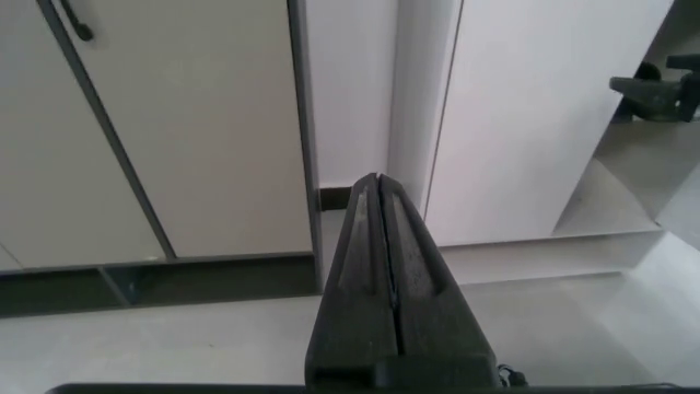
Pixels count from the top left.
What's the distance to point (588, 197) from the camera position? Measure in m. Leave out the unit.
0.517
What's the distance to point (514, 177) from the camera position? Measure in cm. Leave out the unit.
38.4
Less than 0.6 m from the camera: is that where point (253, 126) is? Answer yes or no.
Yes.
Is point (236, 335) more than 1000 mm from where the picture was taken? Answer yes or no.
No.
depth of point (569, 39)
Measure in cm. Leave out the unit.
28.9
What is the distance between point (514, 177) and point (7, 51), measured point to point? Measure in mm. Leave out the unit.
458
